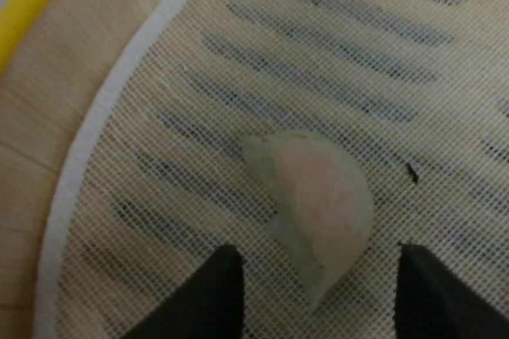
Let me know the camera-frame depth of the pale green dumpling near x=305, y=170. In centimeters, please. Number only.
14.0
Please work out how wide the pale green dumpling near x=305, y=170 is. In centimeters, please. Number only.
2.8
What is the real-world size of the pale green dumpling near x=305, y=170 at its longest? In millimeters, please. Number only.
41
